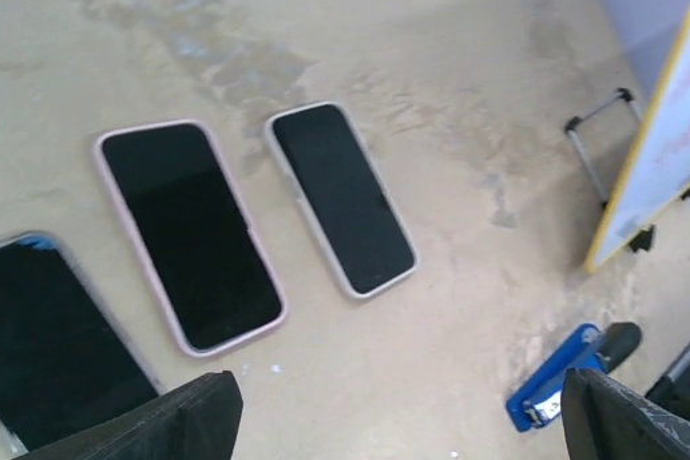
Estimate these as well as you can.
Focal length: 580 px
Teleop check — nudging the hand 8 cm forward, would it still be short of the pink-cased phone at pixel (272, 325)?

Yes.

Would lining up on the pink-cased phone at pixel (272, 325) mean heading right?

No.

